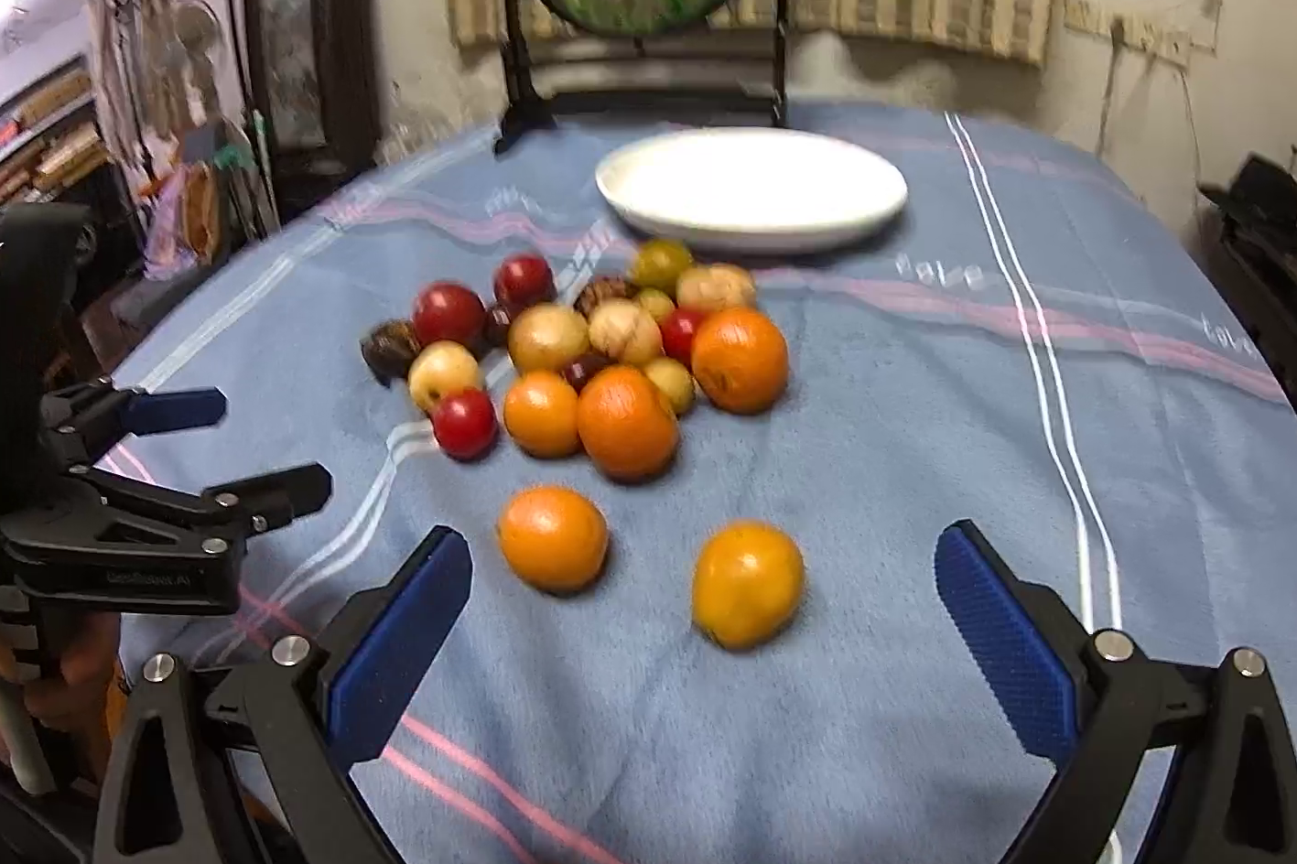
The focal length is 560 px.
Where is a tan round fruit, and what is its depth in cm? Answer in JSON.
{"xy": [546, 338], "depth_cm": 27.3}
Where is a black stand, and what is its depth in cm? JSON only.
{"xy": [531, 111], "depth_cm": 66.1}
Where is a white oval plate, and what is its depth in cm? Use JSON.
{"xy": [714, 189], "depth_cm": 47.8}
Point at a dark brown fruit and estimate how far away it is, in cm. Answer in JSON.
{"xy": [389, 351], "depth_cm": 27.5}
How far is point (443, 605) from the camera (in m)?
0.09
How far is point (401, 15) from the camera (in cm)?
126.2
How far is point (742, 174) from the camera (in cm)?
50.8
